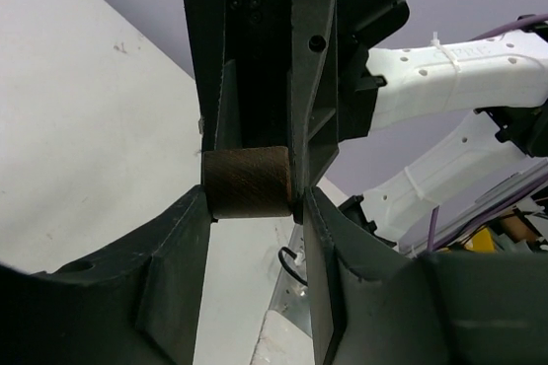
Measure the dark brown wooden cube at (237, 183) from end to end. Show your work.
True size ≈ 3.3 cm
Opposite edges: (204, 185), (288, 181)
Size in pixels = √((288 - 204)² + (185 - 181)²) = 84 px
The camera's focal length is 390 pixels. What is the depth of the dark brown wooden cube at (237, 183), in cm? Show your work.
Distance from the camera = focal length · true size / size in pixels = 390 · 3.3 / 84 = 15.3 cm
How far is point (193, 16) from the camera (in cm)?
20.1
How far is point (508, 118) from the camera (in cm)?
42.5
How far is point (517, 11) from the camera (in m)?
0.645
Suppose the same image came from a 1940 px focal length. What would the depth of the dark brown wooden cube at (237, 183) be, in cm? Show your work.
Distance from the camera = focal length · true size / size in pixels = 1940 · 3.3 / 84 = 76.2 cm
